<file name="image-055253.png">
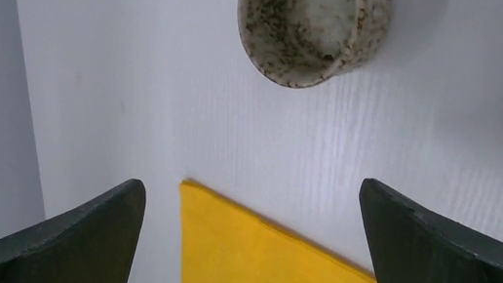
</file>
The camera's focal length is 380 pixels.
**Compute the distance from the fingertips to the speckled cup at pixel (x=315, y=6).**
about 10.9 cm

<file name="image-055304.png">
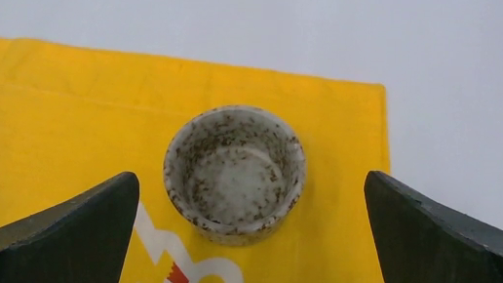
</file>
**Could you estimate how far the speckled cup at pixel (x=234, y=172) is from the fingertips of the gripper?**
about 8.0 cm

